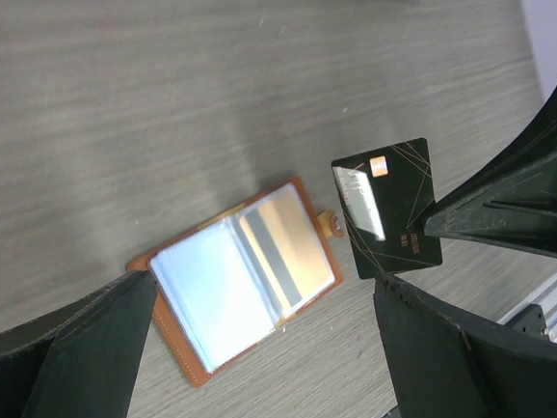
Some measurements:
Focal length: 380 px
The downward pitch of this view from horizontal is 60 degrees.
